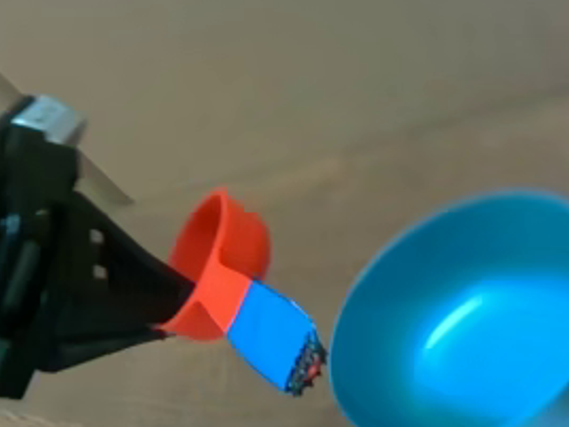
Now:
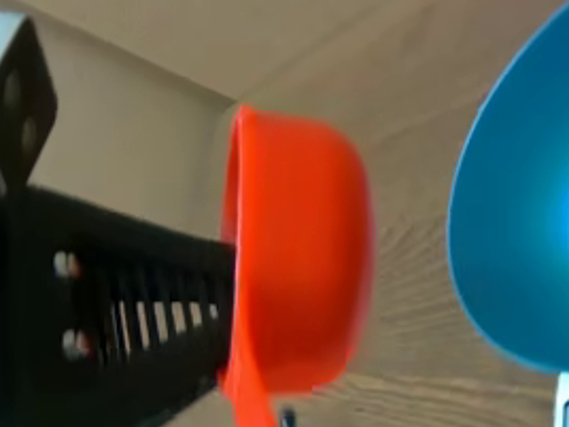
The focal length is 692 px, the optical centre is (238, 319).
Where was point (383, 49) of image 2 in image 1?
[284, 201]
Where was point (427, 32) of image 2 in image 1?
[324, 199]
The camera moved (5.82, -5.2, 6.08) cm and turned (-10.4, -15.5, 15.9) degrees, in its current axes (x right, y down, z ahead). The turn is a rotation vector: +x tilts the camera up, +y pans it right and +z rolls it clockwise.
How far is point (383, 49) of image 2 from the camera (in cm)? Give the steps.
Same point in image 1: (284, 201)
Lens distortion: small
With the camera's turn undone = (284, 201) rotated by (10.4, 15.5, -15.9) degrees = (428, 20)
Shift in x = 428 - 383 = 45 px
Pixels from centre = 428 - 238 = 190 px
Depth = (focal length * move right - pixels from centre * move ahead) / shift = (692 * 5.82 - 190 * 6.08) / 45 = (4027.44 - 1155.2) / 45 = 2872.24 / 45 = 63.8 cm
